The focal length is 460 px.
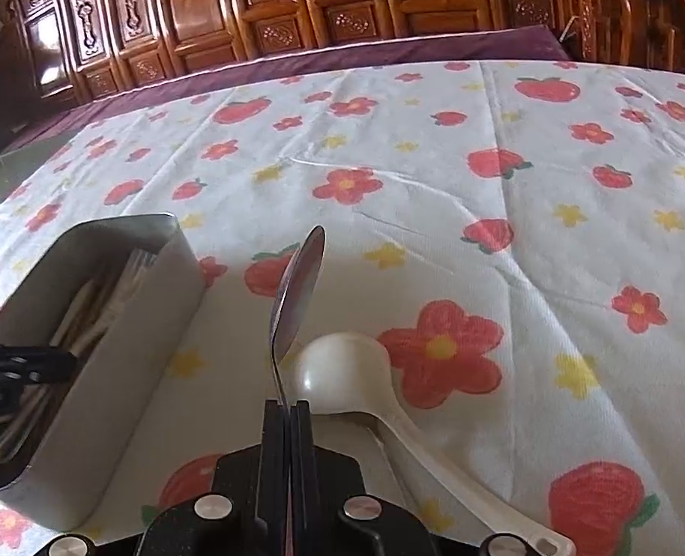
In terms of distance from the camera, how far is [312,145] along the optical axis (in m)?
0.437

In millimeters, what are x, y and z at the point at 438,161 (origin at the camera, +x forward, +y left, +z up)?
(373, -81, 97)

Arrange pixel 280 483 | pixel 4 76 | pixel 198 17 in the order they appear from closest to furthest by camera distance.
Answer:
pixel 280 483 < pixel 198 17 < pixel 4 76

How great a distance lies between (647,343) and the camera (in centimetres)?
20.9

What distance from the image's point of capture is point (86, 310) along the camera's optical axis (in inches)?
12.14

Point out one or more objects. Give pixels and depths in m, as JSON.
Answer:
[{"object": "shiny steel spoon", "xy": [297, 296], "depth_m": 0.152}, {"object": "white ceramic soup spoon", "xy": [348, 375], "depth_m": 0.207}]

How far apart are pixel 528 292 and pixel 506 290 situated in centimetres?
1.4

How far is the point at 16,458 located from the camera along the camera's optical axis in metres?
0.219

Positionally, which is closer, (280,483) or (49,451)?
(280,483)

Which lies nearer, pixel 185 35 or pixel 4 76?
pixel 185 35

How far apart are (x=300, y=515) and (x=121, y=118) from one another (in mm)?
786

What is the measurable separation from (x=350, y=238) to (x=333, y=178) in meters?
0.085

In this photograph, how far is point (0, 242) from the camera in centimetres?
45.9

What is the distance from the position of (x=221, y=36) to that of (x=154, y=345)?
1255 mm

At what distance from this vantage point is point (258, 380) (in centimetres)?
24.2

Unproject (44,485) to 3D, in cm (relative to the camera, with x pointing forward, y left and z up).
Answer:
(16.1, 13.2, -9.3)

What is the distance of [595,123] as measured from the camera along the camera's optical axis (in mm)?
386

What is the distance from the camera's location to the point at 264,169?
1.374 feet
